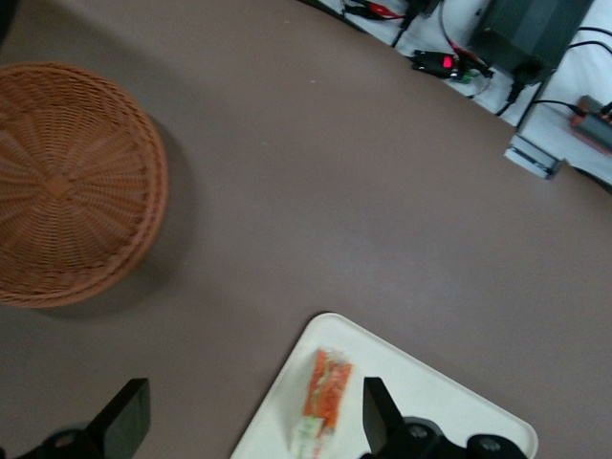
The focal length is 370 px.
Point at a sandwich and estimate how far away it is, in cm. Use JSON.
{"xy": [324, 386], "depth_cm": 47.9}
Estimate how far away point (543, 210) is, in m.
0.549
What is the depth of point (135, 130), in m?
0.463
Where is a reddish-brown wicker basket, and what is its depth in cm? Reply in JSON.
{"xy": [68, 182], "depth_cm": 47.1}
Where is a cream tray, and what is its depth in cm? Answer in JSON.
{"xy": [422, 386], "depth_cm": 52.1}
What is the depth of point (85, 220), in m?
0.472
